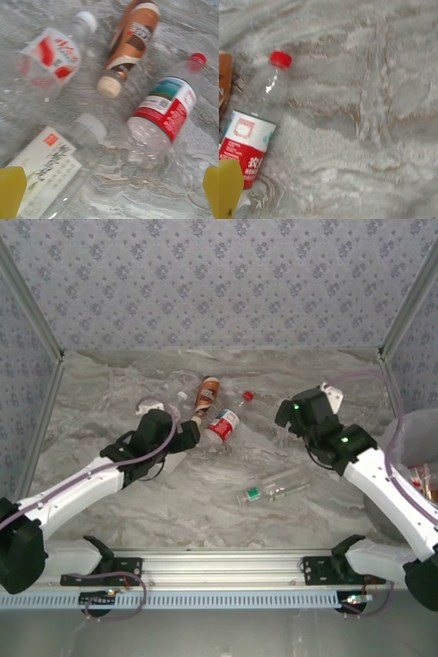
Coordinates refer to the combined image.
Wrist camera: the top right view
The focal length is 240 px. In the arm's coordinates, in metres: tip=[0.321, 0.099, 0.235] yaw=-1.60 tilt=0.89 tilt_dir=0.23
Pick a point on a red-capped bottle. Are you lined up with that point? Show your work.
Red-capped bottle: at (252, 127)
Spot straight below the gripper: (415, 177)
Gap right in the image ~ -0.196 m
Gap up in the image ~ 0.063 m
Image right, in the arm's axes = (cos(yaw), sin(yaw)) = (cos(-1.60), sin(-1.60)) = (-0.029, -1.000)
Image up, in the arm's axes = (-sin(yaw), cos(yaw)) = (1.000, -0.029)
Move = gap right * image right + gap up * image up = -0.196 * (-0.029, -1.000) + 0.063 * (1.000, -0.029) = (0.069, 0.194) m
Target = tip + move = (0.321, 0.099) + (0.069, 0.194) = (0.390, 0.293) m
Distance to move = sqrt(0.069**2 + 0.194**2) = 0.206 m
Lined up (within 0.02 m)? 0.206 >= 0.02, so no
